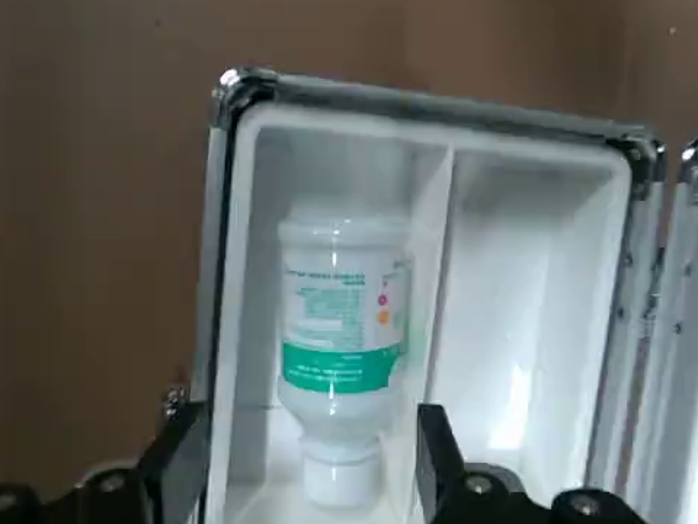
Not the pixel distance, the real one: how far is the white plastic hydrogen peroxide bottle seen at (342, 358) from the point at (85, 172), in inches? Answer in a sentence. A straight line from the white plastic hydrogen peroxide bottle seen at (342, 358) to the point at (85, 172) would be 6.7 inches long.
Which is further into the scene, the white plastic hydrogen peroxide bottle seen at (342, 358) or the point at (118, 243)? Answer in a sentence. Given the white plastic hydrogen peroxide bottle seen at (342, 358) and the point at (118, 243), the farther one from the lens is the point at (118, 243).
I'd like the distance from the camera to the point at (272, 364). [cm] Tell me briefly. The depth of the point at (272, 364) is 21.8 centimetres.
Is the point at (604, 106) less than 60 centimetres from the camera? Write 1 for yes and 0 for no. 1
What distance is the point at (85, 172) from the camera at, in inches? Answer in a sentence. From the viewpoint of this photo, the point at (85, 172) is 10.6 inches away.
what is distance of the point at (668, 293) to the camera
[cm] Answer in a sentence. In camera coordinates, the point at (668, 293) has a depth of 20.5 centimetres.
